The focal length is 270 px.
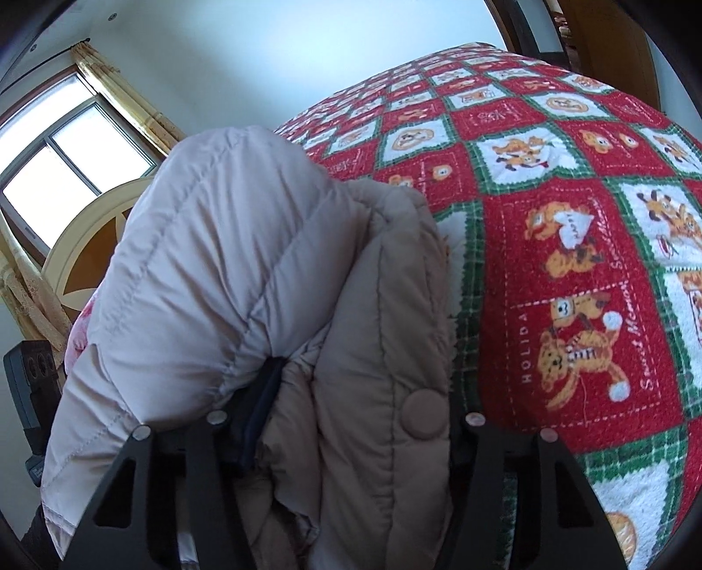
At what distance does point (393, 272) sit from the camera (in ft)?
0.30

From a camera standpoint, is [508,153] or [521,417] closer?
[521,417]

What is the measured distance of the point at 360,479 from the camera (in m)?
0.06

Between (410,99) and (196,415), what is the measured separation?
0.49 meters

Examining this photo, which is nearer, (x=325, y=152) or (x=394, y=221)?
(x=394, y=221)

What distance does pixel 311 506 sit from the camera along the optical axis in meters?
0.07

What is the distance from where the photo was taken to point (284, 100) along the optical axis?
1.65 m

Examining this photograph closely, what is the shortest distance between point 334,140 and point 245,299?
1.311 ft

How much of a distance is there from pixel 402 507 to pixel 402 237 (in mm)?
90

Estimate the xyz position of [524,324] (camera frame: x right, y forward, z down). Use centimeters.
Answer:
(7.8, 9.6, 1.1)

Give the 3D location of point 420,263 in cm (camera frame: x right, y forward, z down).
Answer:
(2.8, 9.4, -1.3)

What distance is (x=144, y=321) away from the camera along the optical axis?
7.4 centimetres

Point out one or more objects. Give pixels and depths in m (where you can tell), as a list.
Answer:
- window (66,154)
- snap button (424,415): 0.069 m

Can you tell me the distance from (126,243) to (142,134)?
2173 millimetres

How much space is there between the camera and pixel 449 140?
8.23 inches

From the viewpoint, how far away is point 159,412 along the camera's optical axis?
71 mm

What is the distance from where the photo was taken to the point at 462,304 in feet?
0.40

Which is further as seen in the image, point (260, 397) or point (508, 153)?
point (508, 153)
